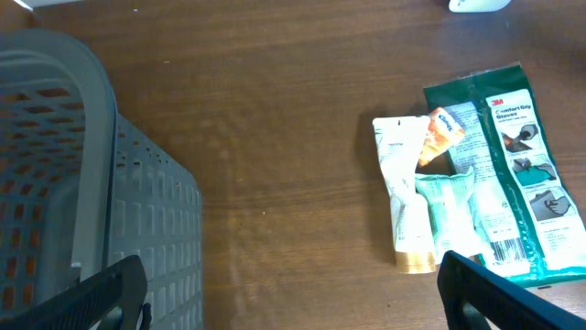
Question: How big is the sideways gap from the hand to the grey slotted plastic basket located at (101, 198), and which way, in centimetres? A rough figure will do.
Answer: left 11

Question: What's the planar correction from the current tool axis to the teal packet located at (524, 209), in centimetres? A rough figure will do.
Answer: right 30, down 15

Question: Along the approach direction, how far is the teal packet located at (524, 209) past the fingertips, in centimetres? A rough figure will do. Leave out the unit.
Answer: 25

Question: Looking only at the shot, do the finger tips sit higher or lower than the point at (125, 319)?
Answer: higher

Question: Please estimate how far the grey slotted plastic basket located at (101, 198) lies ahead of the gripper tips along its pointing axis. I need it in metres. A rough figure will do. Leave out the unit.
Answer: 0.07

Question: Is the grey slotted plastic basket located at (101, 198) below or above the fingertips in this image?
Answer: above

